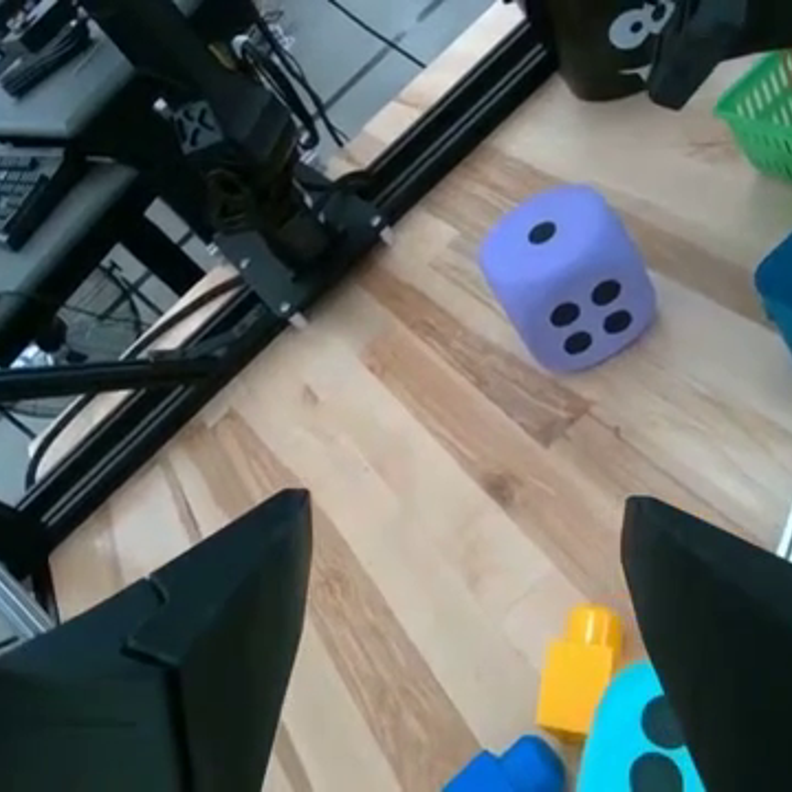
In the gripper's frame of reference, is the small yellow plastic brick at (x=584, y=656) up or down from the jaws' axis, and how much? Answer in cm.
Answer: Down: 16.2 centimeters
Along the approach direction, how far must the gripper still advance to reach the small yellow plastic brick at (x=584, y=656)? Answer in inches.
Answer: ~6.3 inches
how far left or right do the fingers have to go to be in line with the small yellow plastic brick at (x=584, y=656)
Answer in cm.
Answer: Right: 7.1 centimeters
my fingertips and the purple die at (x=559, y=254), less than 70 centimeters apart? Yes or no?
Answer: Yes
